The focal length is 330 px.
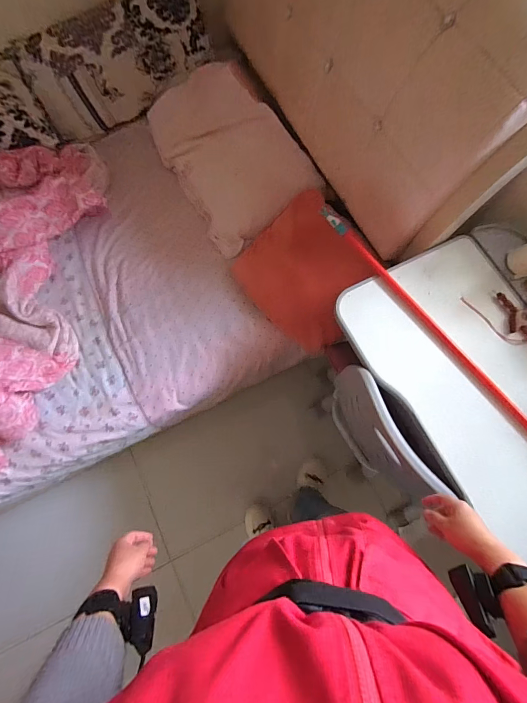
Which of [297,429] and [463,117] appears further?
[297,429]

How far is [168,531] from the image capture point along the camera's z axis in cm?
129.9

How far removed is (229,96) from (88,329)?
0.845 metres

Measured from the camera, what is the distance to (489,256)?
788mm

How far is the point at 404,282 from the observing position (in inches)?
31.02

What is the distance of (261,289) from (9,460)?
80.9 cm

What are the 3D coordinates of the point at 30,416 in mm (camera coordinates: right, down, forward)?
(-593, 166, 845)

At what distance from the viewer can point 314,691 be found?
188 mm

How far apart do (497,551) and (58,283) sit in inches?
47.10

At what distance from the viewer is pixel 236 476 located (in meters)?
1.541

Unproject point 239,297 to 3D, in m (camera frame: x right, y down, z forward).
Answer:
(-0.069, -0.158, 0.973)

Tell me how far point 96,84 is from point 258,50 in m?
0.520

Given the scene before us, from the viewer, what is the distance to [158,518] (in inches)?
50.64

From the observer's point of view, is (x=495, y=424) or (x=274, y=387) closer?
(x=495, y=424)

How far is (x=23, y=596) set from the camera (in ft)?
4.814

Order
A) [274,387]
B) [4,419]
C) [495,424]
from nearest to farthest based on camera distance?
[495,424] < [4,419] < [274,387]

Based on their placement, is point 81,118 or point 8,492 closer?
point 8,492

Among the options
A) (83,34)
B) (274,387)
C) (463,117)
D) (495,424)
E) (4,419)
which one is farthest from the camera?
(274,387)

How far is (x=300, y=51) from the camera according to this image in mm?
857

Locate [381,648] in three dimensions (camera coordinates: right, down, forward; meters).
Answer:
(0.075, 0.188, 0.211)

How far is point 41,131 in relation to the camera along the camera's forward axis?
102.5 cm

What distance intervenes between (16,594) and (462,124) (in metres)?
2.233

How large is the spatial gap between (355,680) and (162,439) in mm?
1252
